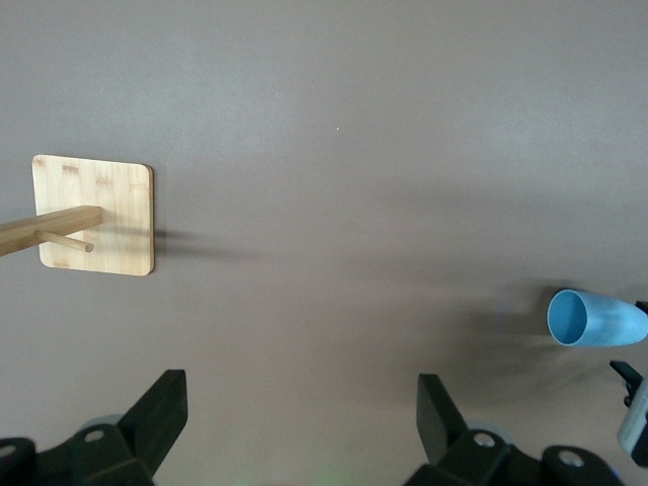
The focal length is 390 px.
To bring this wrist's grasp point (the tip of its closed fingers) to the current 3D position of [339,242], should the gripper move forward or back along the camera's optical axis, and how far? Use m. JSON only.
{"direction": "forward", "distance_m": 0.397}

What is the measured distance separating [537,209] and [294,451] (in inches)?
21.02

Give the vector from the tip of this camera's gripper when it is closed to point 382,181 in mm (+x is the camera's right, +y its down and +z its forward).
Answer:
(86, -153, 377)

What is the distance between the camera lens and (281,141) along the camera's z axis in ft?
1.736

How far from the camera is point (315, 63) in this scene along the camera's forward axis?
19.91 inches

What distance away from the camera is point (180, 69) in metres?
0.509

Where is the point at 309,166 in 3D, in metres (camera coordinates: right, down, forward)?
(-0.024, -0.110, 0.537)

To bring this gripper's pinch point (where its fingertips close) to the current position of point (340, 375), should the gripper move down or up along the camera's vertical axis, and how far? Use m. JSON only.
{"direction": "down", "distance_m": 0.137}

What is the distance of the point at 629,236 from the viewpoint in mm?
558

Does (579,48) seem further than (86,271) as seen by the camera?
No

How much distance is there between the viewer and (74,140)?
53.0 cm

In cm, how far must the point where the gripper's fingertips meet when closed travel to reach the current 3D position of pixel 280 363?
46.3

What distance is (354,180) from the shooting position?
0.541 m

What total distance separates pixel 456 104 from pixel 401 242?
198 mm

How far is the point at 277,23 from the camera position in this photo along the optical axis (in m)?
0.495

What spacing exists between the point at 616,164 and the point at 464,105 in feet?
0.748

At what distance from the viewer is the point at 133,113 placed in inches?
20.54

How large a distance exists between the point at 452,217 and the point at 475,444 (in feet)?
1.568

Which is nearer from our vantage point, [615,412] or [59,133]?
[59,133]

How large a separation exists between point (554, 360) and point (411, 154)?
39.3 cm

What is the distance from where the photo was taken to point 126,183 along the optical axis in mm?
532

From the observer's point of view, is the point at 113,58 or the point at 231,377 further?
the point at 231,377

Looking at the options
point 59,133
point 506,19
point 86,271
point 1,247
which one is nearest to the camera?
point 1,247

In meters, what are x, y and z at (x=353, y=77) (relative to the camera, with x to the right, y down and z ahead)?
(0.035, -0.222, 0.510)

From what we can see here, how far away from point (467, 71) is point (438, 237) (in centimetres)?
22.2

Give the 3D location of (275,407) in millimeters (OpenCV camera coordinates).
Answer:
(-82, 256, 626)

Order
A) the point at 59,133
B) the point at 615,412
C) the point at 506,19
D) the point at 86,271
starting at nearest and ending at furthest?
the point at 506,19 → the point at 59,133 → the point at 86,271 → the point at 615,412
